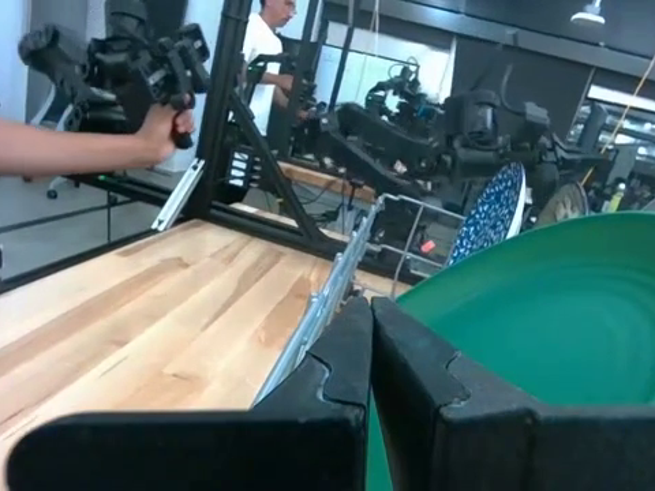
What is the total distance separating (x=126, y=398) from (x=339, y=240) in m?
0.520

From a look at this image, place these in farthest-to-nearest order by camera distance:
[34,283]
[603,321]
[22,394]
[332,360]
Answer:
[34,283]
[22,394]
[603,321]
[332,360]

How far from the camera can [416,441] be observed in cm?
6.7

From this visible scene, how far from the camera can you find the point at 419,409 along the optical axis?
65mm

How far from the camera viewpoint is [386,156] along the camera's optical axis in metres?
0.759

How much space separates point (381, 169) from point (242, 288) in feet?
1.078

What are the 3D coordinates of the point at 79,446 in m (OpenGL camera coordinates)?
(-0.019, -0.016, -0.035)

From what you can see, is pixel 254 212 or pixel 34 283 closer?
pixel 34 283

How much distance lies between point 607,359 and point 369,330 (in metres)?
0.170

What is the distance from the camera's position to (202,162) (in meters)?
0.780

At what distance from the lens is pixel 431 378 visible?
66 millimetres

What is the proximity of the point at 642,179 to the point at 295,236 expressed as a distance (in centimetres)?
454.8

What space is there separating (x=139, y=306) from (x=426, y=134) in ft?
1.657

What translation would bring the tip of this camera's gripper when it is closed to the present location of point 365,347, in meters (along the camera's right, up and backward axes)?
(-0.007, 0.000, 0.031)

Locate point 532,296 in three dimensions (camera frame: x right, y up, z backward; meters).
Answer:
(0.130, -0.032, -0.277)

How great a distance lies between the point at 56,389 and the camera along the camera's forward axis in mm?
335

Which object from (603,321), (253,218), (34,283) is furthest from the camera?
(253,218)

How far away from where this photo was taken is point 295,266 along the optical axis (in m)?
0.717

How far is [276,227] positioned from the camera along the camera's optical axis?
83.4 cm

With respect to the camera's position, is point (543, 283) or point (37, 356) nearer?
point (543, 283)

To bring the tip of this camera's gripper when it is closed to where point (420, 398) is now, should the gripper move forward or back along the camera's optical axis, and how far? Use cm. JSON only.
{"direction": "back", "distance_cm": 4.5}

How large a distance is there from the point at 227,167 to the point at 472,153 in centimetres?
42.6

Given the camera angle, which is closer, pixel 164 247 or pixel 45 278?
pixel 45 278

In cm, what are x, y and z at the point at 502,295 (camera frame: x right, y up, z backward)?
(12.0, -3.4, -30.0)

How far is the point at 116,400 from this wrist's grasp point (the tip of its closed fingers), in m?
0.305

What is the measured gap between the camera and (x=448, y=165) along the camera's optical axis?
69.7 centimetres

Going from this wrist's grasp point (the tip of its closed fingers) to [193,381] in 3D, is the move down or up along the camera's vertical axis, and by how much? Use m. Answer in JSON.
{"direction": "down", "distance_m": 0.099}
